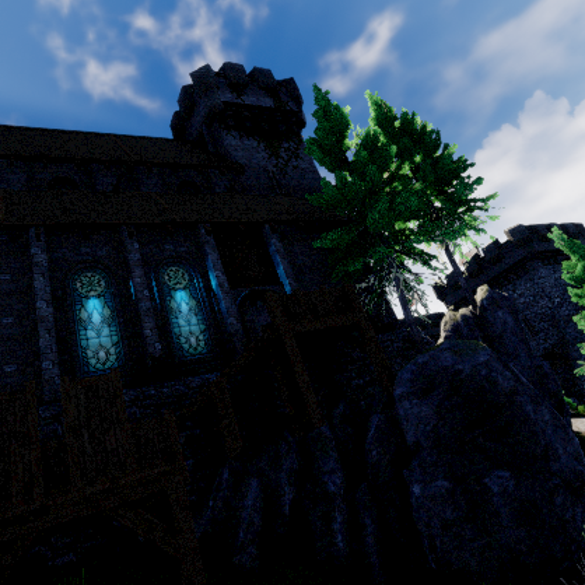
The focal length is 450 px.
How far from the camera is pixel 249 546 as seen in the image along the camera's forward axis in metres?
11.1

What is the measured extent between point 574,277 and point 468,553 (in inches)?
756

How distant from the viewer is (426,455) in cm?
1302

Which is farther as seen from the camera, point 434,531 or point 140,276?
point 140,276

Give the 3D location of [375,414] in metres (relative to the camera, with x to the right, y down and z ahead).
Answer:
(2.48, 3.66, 14.18)

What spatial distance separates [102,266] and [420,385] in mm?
10952

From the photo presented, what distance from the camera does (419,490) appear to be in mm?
12878

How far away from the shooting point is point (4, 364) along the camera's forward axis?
40.3ft

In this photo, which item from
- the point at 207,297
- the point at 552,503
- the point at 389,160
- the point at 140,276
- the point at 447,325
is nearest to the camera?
the point at 552,503

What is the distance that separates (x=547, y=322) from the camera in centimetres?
4096

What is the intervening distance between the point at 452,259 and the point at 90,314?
1553 cm

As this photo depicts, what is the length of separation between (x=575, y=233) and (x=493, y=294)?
32513 millimetres

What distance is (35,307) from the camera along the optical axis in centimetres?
1335

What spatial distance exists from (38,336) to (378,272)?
39.2 feet

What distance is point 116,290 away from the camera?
48.8ft

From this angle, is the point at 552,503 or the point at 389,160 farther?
the point at 389,160

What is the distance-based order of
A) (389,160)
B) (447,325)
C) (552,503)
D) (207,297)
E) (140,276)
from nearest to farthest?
1. (552,503)
2. (140,276)
3. (207,297)
4. (389,160)
5. (447,325)

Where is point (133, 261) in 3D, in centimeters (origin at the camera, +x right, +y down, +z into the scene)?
(-557, -113, 1524)

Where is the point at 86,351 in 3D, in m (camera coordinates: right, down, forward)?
(-6.39, 1.80, 13.56)

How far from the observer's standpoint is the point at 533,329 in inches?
1654

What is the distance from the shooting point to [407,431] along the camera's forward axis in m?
13.3

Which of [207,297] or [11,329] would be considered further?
[207,297]

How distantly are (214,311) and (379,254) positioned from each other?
245 inches
